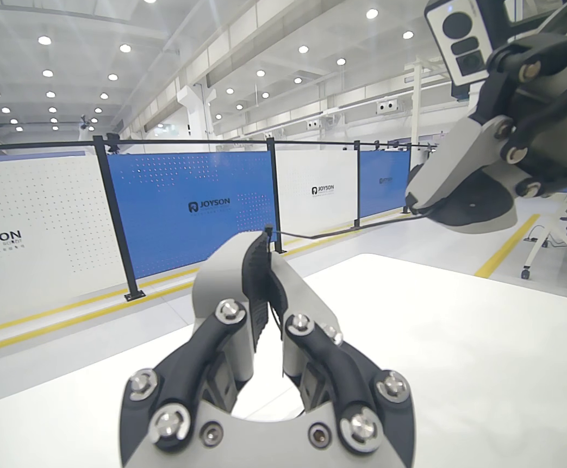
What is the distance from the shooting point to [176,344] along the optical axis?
16.33 inches

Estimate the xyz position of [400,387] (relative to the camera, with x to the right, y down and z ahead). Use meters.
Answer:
(0.033, 0.043, 0.070)

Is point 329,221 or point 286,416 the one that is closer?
point 286,416

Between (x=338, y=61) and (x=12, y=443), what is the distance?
6.529 m

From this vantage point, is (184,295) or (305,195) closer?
(184,295)

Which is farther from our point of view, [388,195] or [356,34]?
[356,34]

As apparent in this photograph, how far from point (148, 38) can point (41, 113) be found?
11.686 feet

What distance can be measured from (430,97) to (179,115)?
5.455 metres

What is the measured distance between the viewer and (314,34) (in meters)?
4.972

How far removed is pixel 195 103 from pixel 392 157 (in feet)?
13.751

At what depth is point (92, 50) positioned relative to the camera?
14.035ft

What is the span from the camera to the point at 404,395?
0.224 ft

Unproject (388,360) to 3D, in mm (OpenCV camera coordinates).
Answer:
(149, 178, 361)

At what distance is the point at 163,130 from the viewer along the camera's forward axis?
252.03 inches

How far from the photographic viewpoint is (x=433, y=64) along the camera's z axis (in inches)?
181.68

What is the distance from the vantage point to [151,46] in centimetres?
458.5

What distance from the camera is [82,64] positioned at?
4.533m

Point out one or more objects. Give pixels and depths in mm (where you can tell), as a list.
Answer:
- blue panels [193, 205]: 2142 mm
- zip tie [316, 236]
